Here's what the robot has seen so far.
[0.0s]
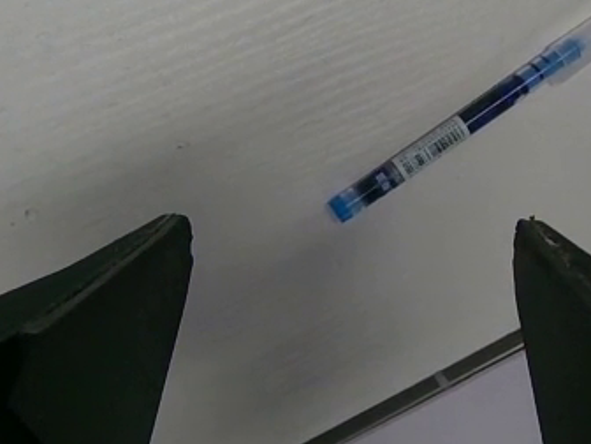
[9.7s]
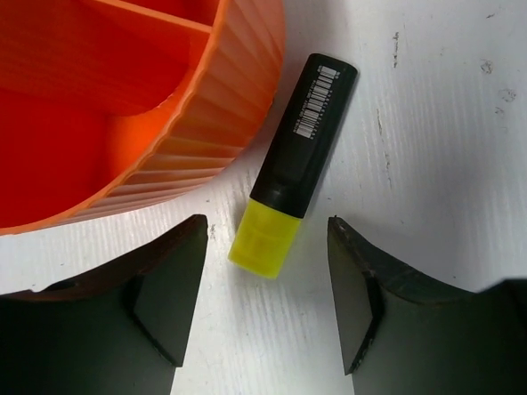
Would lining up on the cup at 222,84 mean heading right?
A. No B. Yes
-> A. No
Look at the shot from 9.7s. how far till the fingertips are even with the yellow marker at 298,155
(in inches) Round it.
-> 1 inch
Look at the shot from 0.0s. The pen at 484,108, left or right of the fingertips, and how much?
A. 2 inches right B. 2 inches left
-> A. 2 inches right
